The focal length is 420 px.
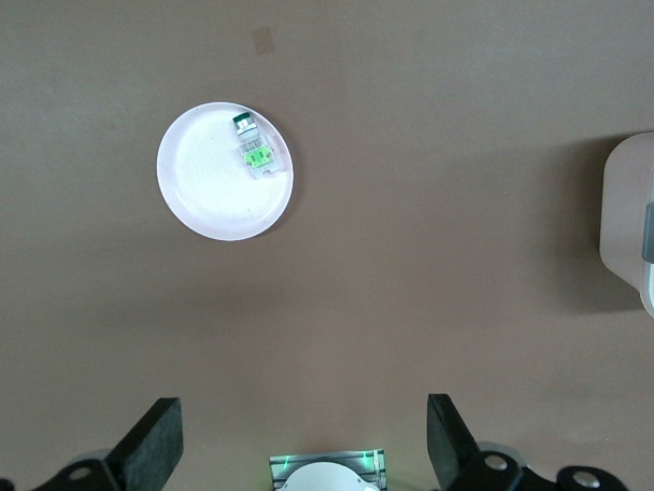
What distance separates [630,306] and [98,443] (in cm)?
88.7

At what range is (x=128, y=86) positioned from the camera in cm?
55.4

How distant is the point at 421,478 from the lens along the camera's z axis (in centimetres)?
70.9

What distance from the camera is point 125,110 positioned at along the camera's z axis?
0.562 metres

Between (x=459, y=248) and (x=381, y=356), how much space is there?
0.207 metres

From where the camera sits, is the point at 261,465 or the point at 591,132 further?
the point at 261,465

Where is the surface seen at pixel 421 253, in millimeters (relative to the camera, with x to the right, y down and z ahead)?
(136, 12, 602)

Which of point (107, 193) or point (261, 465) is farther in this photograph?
point (261, 465)

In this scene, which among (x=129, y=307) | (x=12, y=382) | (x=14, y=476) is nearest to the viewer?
(x=129, y=307)

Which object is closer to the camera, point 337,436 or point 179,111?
point 179,111

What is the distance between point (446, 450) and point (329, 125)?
1.610ft

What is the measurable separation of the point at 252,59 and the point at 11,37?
1.025ft

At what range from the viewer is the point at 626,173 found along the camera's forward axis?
0.486 m

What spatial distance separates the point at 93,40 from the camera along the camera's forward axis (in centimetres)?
54.0

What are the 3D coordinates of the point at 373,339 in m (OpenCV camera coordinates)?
(0.072, 0.145, 0.641)

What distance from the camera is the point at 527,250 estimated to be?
23.42 inches

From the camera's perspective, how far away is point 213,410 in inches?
27.00

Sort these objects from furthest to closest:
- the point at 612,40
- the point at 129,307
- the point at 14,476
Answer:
the point at 14,476 > the point at 129,307 > the point at 612,40

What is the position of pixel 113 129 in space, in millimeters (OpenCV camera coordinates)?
(-291, -158, 570)

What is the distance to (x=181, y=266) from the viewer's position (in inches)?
24.40

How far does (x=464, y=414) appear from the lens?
2.204 feet

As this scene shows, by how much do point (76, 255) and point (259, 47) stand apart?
1.316 feet

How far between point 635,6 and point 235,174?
550 millimetres
